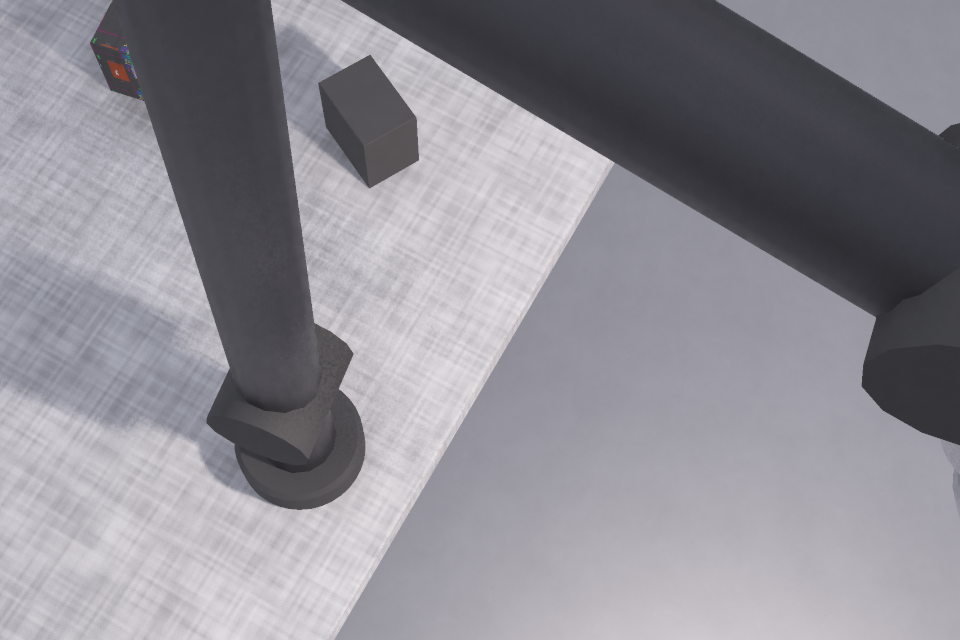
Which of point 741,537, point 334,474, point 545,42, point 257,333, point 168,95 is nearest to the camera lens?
point 545,42

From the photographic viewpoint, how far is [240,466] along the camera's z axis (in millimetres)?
1069

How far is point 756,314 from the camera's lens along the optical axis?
6.272ft

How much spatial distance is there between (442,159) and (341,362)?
302mm

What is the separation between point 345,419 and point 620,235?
944mm

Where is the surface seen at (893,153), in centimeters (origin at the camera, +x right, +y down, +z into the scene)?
(12.2, -4.9, 41.4)

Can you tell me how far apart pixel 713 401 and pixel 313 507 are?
896mm

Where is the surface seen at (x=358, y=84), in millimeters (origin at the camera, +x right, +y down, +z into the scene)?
(-100, -194, 1150)

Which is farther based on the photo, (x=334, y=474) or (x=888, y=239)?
(x=334, y=474)

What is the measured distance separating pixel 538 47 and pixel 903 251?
4.89 inches

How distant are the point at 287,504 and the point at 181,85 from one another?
585 millimetres

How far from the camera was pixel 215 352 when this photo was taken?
1.138m

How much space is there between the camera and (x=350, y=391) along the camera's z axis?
1.127 meters

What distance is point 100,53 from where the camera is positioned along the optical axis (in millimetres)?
1170

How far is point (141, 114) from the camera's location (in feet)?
4.006

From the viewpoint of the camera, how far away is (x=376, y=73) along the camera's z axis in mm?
1154

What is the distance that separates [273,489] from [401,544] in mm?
745

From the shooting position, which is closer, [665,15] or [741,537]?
[665,15]

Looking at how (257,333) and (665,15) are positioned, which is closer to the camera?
(665,15)

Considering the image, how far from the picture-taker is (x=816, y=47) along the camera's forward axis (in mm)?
2075

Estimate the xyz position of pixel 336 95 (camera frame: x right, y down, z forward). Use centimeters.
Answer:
(-11.8, -18.4, 114.5)

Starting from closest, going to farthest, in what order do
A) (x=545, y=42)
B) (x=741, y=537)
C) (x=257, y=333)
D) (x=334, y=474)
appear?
1. (x=545, y=42)
2. (x=257, y=333)
3. (x=334, y=474)
4. (x=741, y=537)

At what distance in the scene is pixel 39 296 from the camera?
3.789 ft
